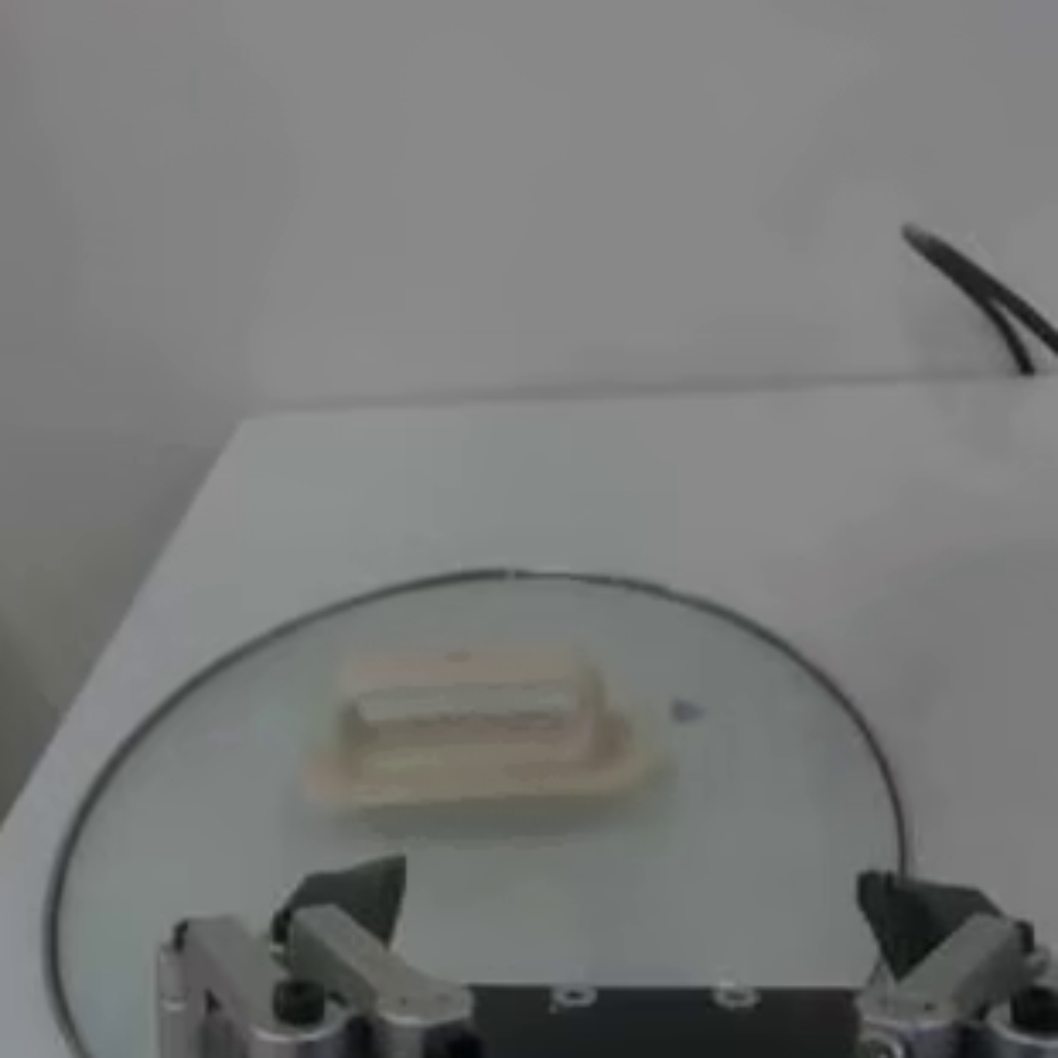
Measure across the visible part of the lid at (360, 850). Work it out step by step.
Real span ≈ 28.7 cm
Edges: (45, 929), (866, 724)
Span in the image = √((866 - 45)² + (929 - 724)²) = 846 px
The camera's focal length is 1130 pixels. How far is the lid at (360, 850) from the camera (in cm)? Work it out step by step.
Distance = focal length · real span / span in the image = 1130 · 28.7 / 846 = 38.3 cm
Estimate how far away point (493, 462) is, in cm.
58.7
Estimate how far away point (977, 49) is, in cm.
54.1
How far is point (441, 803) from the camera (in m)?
0.386
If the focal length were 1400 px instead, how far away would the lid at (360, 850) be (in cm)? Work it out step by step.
Distance = focal length · real span / span in the image = 1400 · 28.7 / 846 = 47.5 cm
